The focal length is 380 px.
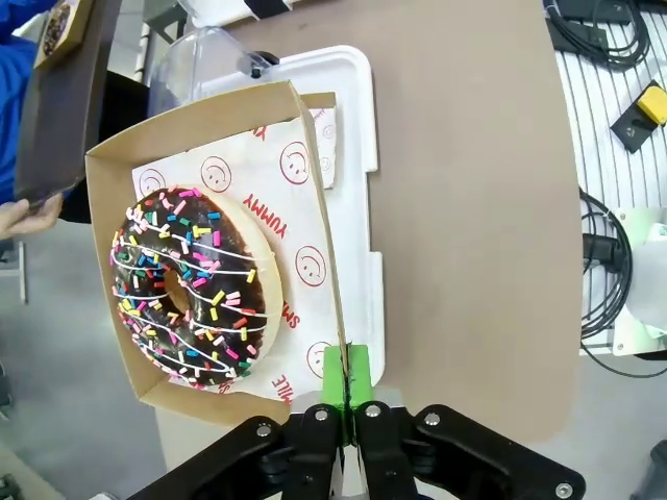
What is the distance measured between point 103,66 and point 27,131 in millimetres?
212

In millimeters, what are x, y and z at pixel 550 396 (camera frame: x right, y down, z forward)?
(279, 181, 403)

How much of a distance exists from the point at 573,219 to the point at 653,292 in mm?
182

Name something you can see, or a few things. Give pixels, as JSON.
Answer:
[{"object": "box", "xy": [188, 119]}, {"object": "donut", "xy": [193, 286]}]

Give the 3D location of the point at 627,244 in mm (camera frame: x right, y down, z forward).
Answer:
(450, -17, 450)

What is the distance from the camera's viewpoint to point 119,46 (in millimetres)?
1807

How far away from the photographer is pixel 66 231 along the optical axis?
6.526 feet

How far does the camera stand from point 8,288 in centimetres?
235.6

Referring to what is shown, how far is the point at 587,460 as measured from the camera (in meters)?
1.083

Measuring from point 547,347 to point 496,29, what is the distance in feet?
1.379

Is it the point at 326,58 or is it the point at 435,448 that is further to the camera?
the point at 326,58

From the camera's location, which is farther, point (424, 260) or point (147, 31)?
point (147, 31)

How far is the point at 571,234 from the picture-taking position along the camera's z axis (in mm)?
395

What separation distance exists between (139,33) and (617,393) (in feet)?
9.706

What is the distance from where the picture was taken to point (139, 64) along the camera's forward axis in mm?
1795

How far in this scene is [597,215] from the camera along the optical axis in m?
0.483

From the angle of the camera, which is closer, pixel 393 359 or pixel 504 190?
pixel 504 190

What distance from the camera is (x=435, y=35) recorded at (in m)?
0.438
